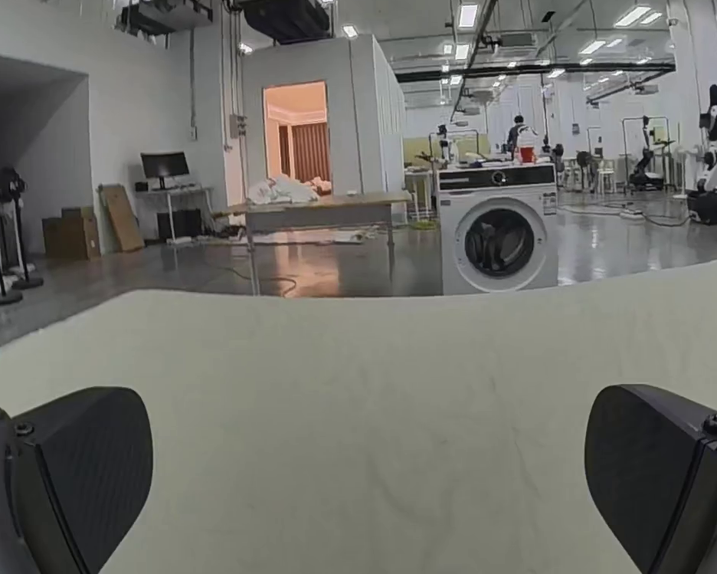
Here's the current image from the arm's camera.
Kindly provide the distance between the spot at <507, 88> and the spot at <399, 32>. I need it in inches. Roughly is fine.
109 in
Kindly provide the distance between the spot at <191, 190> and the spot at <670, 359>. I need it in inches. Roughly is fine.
247 in
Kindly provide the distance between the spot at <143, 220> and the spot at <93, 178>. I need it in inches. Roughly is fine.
42 in
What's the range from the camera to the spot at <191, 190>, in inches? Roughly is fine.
233 in
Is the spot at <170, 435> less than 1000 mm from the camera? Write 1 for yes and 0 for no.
1
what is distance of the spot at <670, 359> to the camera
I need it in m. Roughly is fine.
0.56 m
